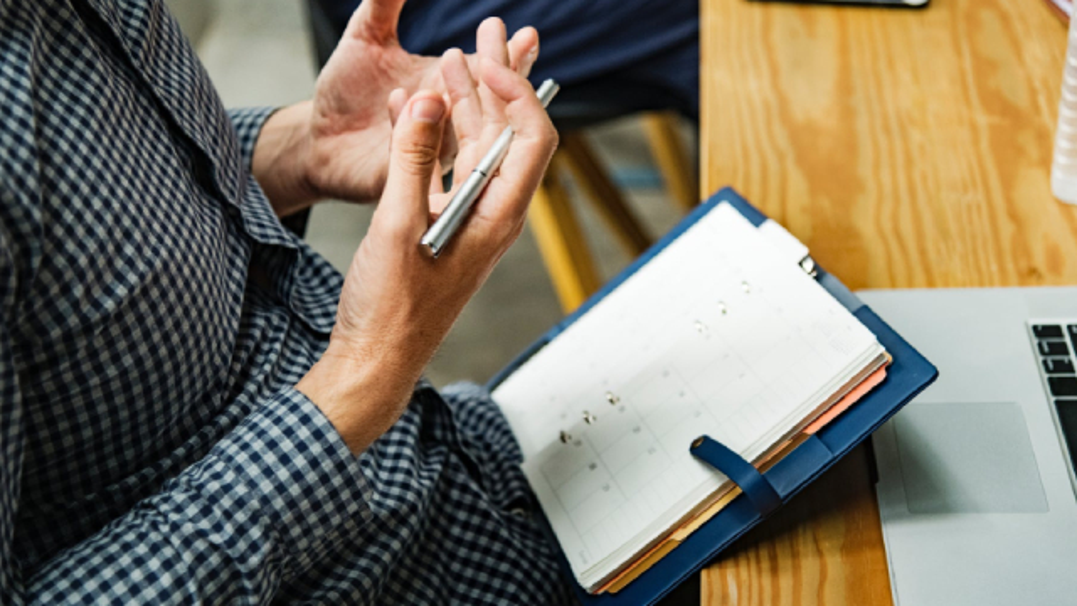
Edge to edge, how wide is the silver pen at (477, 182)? 1.1 cm
